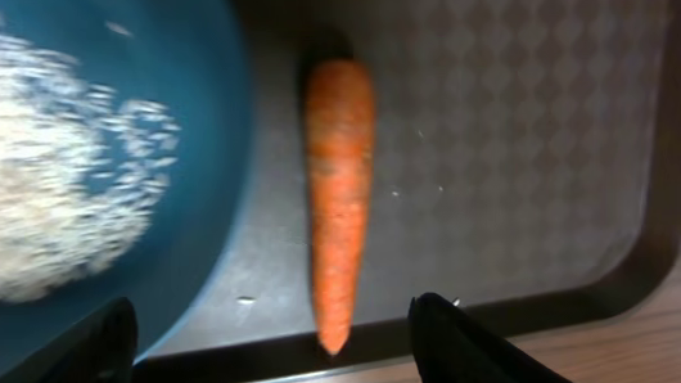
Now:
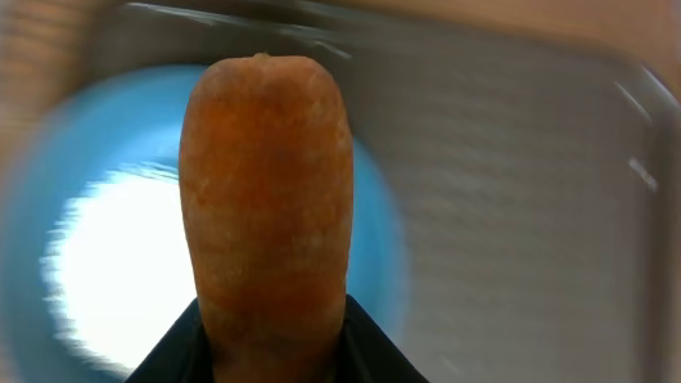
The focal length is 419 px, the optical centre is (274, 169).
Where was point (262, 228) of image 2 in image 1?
moved
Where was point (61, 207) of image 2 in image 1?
out of view
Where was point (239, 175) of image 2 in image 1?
moved
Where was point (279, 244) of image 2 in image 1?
moved
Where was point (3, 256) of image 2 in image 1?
out of view
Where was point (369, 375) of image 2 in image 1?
on the gripper
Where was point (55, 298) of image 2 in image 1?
out of view
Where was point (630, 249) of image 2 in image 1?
out of view
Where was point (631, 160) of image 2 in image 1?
out of view
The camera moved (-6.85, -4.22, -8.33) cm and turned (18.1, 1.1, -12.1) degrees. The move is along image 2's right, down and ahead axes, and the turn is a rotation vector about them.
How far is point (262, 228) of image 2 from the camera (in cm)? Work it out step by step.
Match in image 1: it moved, so can't triangulate
Estimated depth ≈ 7.1 cm
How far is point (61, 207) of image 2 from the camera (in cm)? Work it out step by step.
Match in image 1: out of view, so can't triangulate
Estimated depth ≈ 23.3 cm
